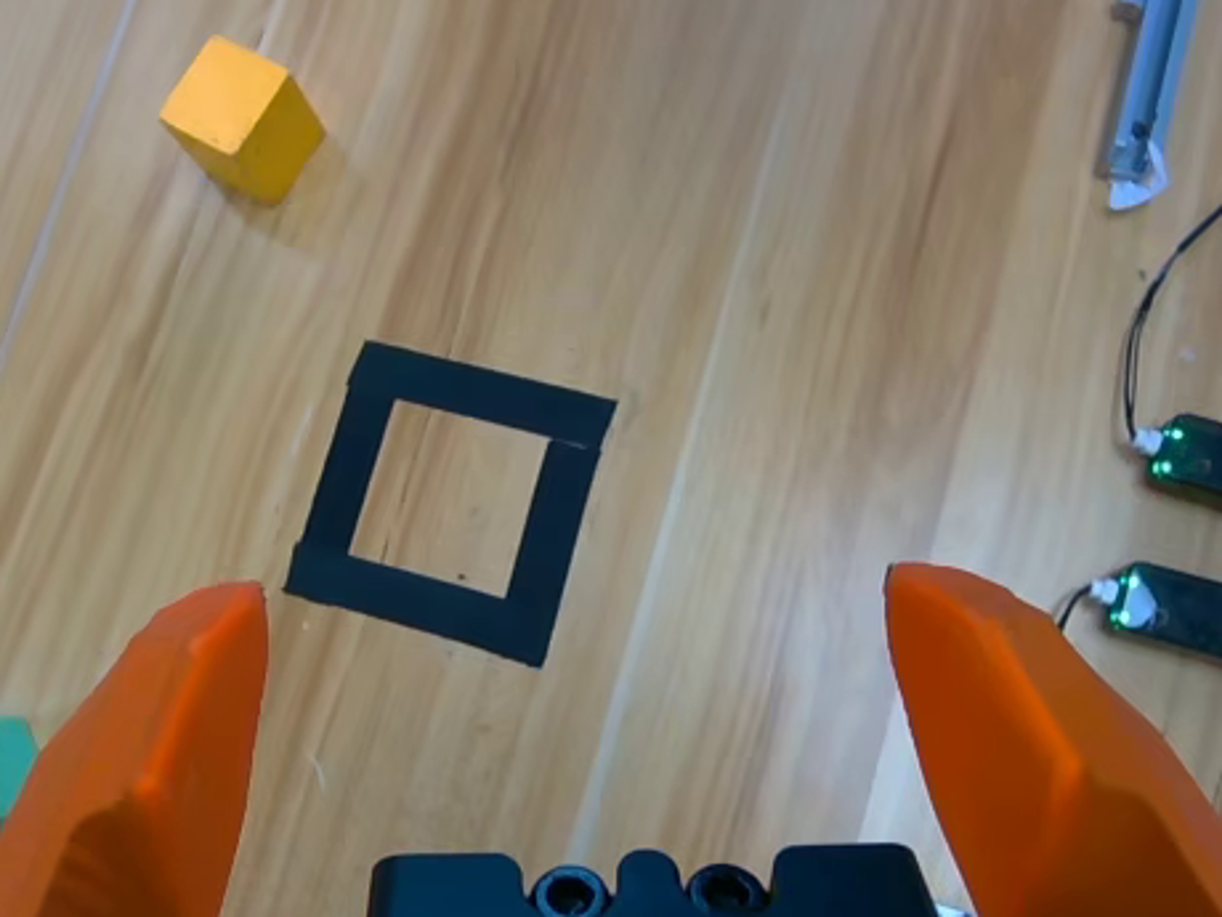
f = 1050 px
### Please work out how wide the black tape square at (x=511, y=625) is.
10.1 centimeters.

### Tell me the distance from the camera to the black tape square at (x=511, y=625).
38.0 centimeters.

